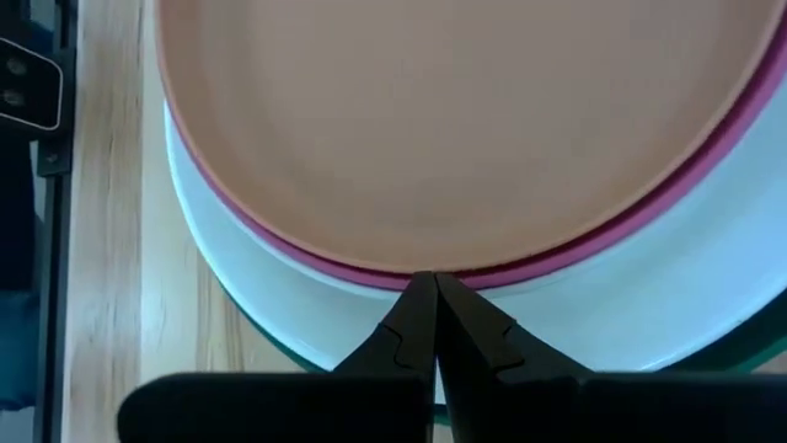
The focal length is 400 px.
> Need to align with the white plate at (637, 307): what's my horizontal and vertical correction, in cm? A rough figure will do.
Shift it 6 centimeters to the right and 1 centimeter down.
